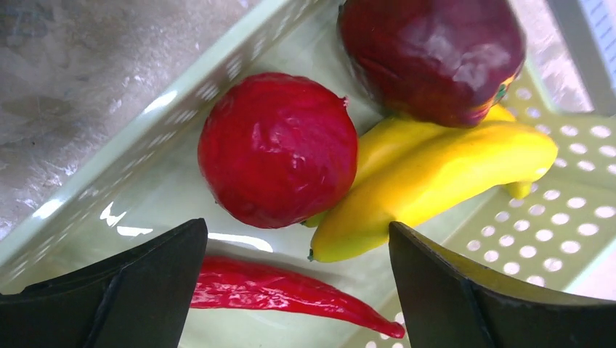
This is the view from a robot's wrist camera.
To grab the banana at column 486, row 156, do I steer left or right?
Pretty sure it's right.
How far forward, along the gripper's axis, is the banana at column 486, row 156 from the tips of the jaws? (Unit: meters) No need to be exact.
0.03 meters ahead.
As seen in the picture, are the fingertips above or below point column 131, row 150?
The fingertips appear below point column 131, row 150 in the picture.
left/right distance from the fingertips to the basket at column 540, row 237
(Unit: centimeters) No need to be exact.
For the basket at column 540, row 237: 15 centimeters to the right.
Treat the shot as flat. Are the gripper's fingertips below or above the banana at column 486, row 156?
In the shot, the gripper's fingertips are below the banana at column 486, row 156.
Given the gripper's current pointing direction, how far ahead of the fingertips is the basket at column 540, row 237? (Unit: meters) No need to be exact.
0.02 meters or so.
